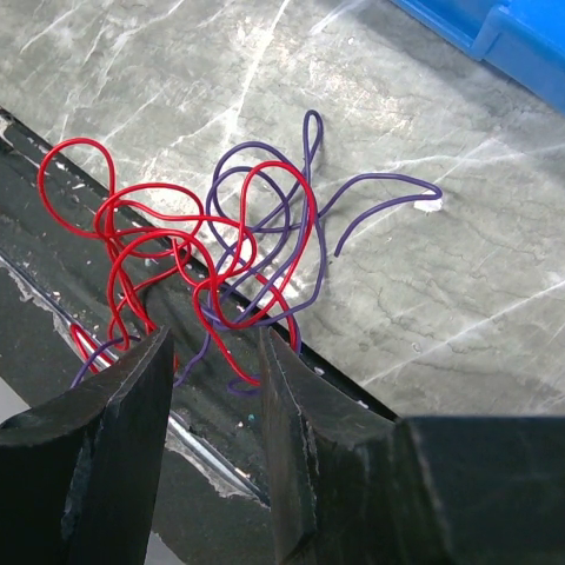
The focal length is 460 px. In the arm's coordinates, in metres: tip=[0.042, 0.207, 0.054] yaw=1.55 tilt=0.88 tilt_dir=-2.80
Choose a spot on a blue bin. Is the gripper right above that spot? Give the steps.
Blue bin: pixel (543, 41)
Going straight down, the gripper lands at: (256, 321)
Offset right in the image ≈ 0.086 m
Offset up in the image ≈ 0.078 m
Image right, in the arm's axes = (cos(yaw), sin(yaw)) = (cos(1.55), sin(1.55)) = (0.021, 1.000)
Image up, in the arm's axes = (-sin(yaw), cos(yaw)) = (-1.000, 0.021)
Move = offset right × image right + offset up × image up = 0.086 × (0.021, 1.000) + 0.078 × (-1.000, 0.021) = (-0.076, 0.088) m
Goal = tip + move = (0.042, 0.207) + (-0.076, 0.088) = (-0.034, 0.295) m
Length of the move = √((-0.076)² + 0.088²) = 0.116 m
Lined up (within 0.02 m)? 0.116 ≥ 0.02, so no
